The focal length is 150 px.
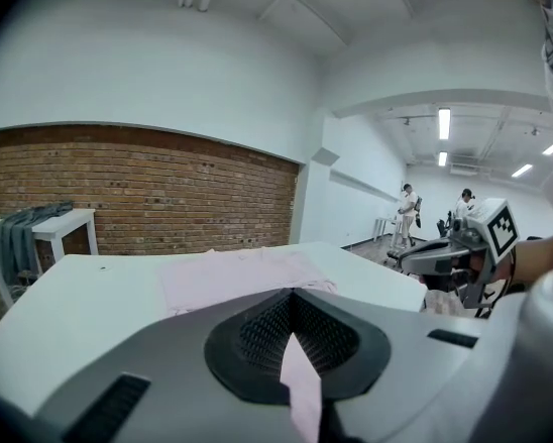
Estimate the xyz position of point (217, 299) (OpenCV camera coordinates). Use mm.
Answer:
(-133, 173, 313)

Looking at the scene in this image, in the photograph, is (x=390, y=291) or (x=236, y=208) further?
(x=236, y=208)

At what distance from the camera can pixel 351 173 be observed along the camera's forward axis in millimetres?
2460

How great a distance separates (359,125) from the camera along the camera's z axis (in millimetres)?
2368

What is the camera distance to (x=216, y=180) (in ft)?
4.528

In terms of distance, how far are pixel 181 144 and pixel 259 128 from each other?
0.744 m

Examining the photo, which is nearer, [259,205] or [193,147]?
[193,147]

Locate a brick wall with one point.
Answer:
[118, 189]

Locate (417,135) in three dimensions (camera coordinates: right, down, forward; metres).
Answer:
(3.792, -2.340, 2.802)

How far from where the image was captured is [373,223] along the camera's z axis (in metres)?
3.843

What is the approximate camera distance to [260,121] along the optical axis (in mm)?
1343

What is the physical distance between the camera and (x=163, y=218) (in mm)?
1187

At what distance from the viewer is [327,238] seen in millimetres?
2631

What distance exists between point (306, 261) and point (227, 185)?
1.187 m

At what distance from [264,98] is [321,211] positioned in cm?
153.2

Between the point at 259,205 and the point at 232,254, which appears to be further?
the point at 259,205

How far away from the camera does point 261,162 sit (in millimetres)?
1603

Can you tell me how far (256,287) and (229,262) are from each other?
0.158m
